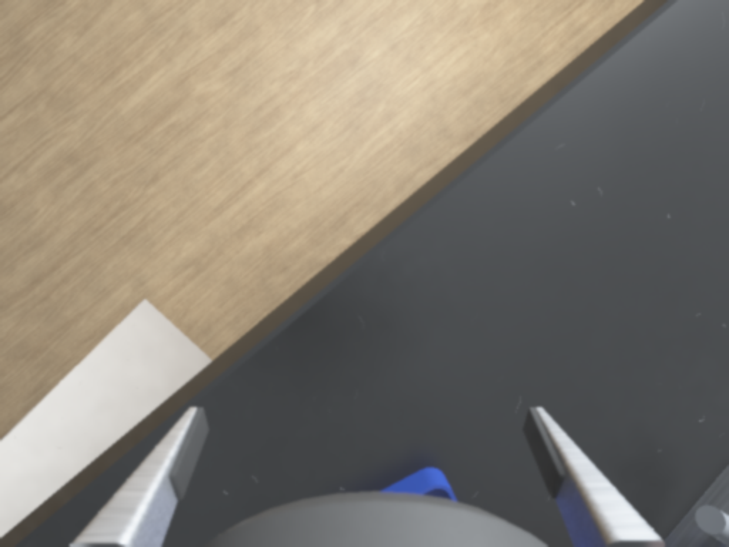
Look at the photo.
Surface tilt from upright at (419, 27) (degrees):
90
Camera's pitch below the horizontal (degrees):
72
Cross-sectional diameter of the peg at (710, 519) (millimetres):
13
